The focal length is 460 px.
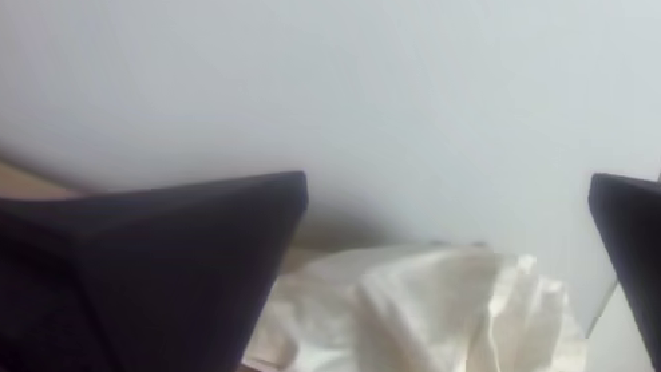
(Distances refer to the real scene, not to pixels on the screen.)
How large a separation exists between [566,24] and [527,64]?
83 millimetres

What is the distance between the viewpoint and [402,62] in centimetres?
60.2

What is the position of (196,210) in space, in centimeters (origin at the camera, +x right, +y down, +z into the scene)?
(-2.3, 0.5, 7.6)

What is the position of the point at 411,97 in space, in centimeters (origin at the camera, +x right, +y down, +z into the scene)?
(11.2, -12.4, 62.5)

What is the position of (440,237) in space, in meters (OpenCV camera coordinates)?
(0.175, 0.087, 0.735)

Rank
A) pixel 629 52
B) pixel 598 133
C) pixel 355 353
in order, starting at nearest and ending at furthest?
pixel 355 353 → pixel 629 52 → pixel 598 133

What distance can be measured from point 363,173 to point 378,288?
1.124 ft

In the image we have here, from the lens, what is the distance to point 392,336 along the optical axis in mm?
334

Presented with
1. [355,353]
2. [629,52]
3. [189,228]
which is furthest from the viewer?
[629,52]

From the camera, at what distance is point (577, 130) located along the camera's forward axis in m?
0.634

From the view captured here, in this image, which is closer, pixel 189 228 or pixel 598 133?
pixel 189 228

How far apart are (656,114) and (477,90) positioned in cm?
32.6

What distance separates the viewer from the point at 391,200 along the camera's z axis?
2.314 ft

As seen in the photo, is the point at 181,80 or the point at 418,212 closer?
the point at 181,80

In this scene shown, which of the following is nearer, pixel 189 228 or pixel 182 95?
pixel 189 228

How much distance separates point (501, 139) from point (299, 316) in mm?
425

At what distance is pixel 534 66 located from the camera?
0.591 m

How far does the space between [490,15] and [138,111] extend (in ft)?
1.773

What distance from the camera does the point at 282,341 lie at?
0.372m

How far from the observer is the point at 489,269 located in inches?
15.37

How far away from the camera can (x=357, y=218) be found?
0.724 meters

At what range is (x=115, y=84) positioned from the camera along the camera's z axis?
2.120ft

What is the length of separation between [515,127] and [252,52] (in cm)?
39.6
